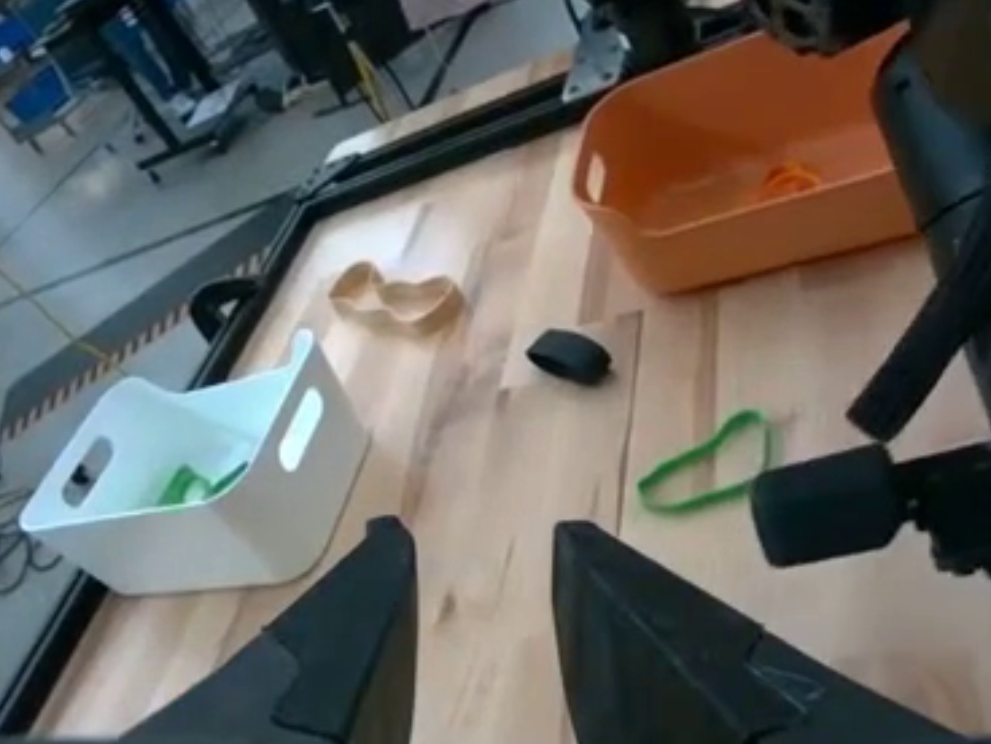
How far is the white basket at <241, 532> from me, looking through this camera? About 46.9 cm
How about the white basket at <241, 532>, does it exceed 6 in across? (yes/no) Yes
